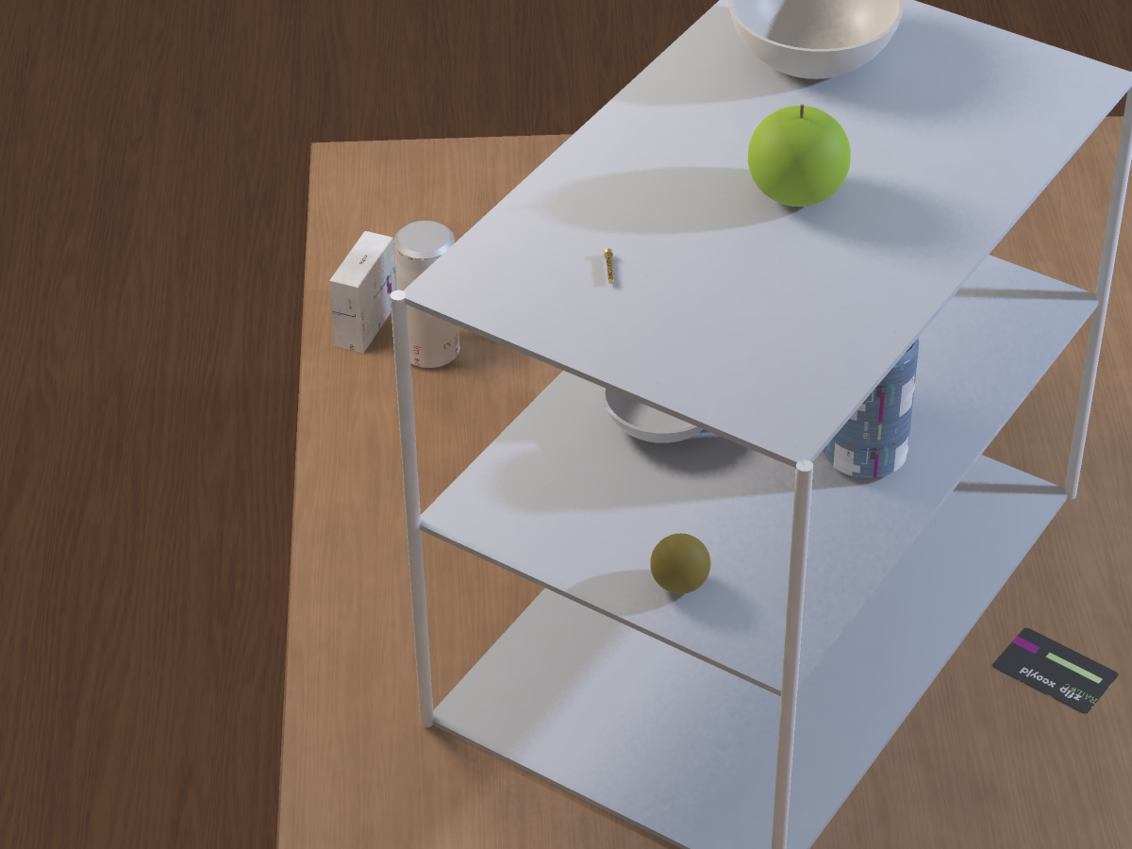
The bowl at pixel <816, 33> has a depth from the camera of 202cm.
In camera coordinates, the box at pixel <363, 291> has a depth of 239cm.
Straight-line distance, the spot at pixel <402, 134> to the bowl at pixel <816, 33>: 192cm.
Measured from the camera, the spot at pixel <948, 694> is 211cm away.
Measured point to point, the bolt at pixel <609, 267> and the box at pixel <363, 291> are 61cm apart.
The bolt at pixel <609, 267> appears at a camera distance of 182cm.
